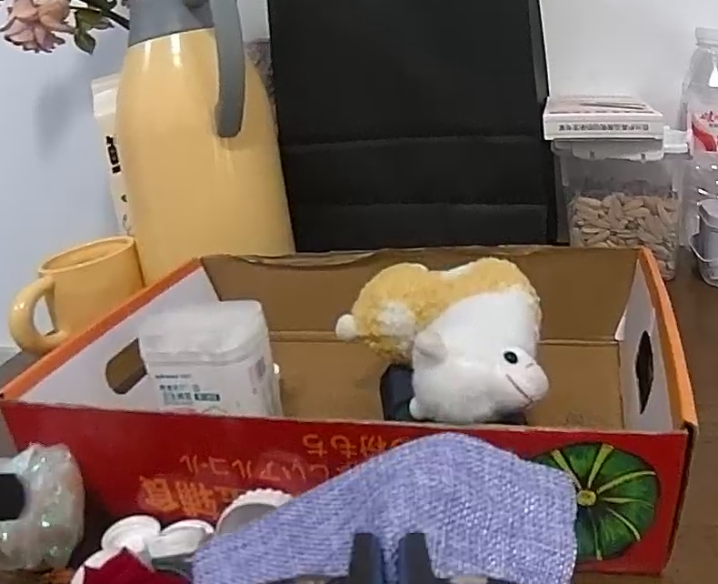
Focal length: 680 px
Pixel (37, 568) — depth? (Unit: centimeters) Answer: 27.9 cm.
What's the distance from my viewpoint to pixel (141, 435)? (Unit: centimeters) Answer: 28.7 cm.
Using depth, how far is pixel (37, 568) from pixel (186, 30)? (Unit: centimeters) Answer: 41.8 cm.
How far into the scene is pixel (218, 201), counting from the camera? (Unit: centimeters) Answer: 54.2 cm.
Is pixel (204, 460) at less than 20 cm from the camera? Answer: Nope.
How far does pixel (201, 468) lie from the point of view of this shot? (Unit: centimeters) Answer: 28.4 cm.
